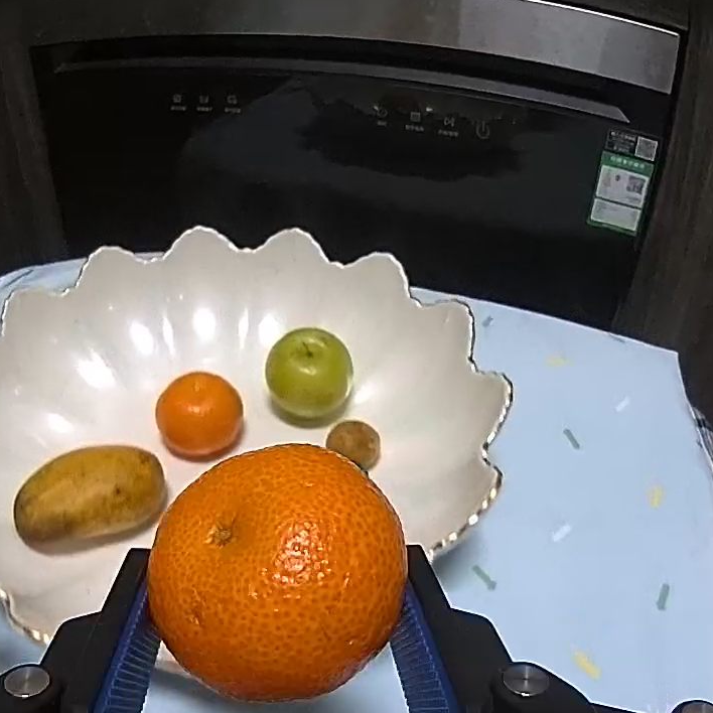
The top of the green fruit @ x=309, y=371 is 54 millimeters above the table.
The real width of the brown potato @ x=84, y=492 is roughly 43 millimeters.
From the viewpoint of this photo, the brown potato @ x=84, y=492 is 270 millimeters away.
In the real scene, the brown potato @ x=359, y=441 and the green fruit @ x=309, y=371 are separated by 45 millimeters, point to point.
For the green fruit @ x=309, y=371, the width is 46 millimeters.
